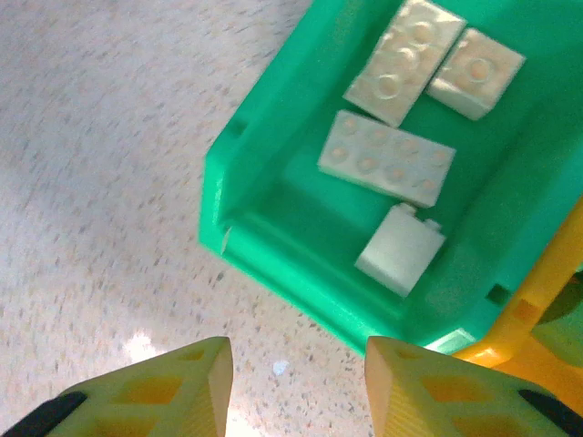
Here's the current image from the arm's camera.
Do you know how wide the small cream-white plastic brick at pixel (383,158) is, in cm?
3.3 cm
What depth would a depth sensor at the camera report for the small cream-white plastic brick at pixel (383,158), in cm?
18.4 cm
Tell me the actual length of the small cream-white plastic brick at pixel (383,158). Give it in cm.
6.3 cm
